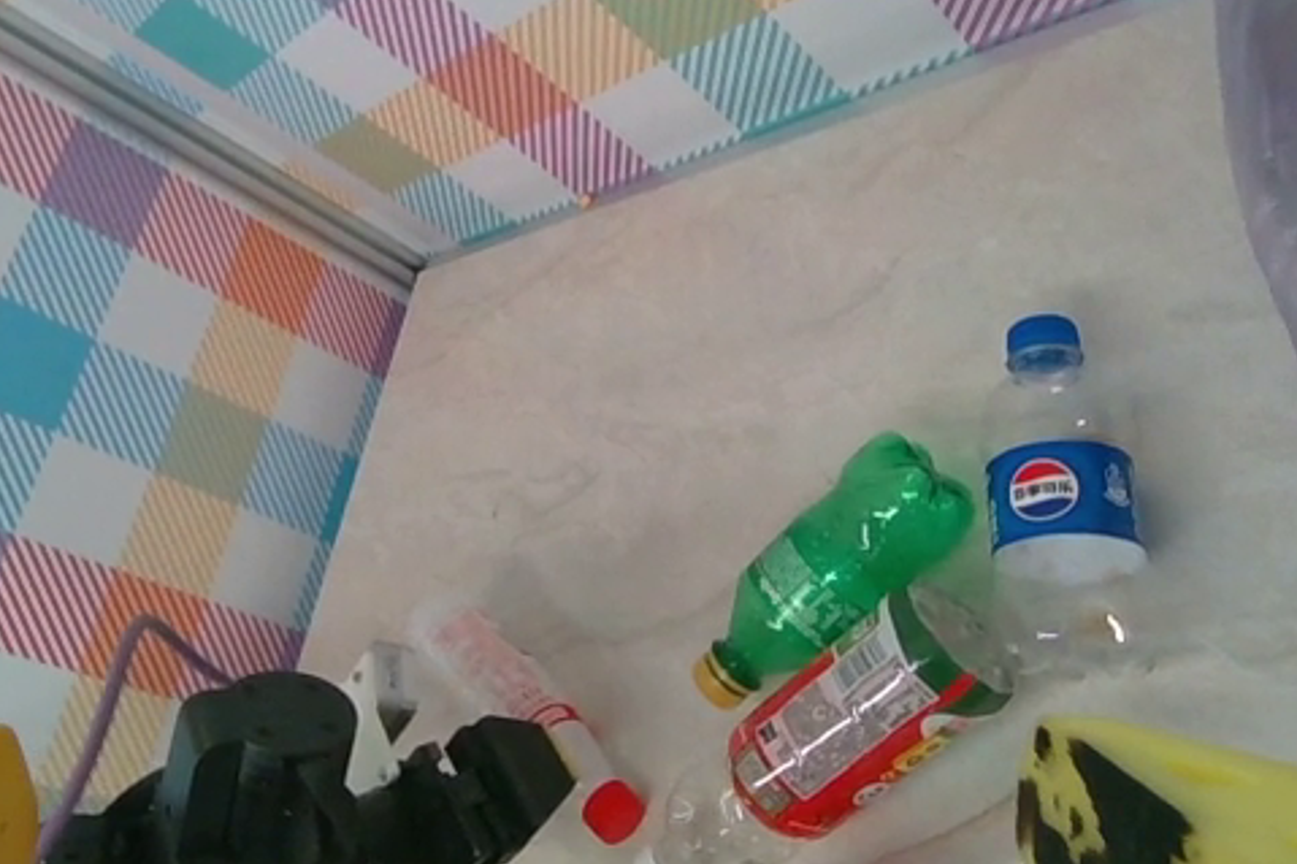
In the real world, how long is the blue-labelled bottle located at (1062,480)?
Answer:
It comes to about 0.153 meters.
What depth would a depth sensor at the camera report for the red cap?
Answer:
Estimated at 0.564 meters.
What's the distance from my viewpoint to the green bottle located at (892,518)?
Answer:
Close to 0.483 meters.
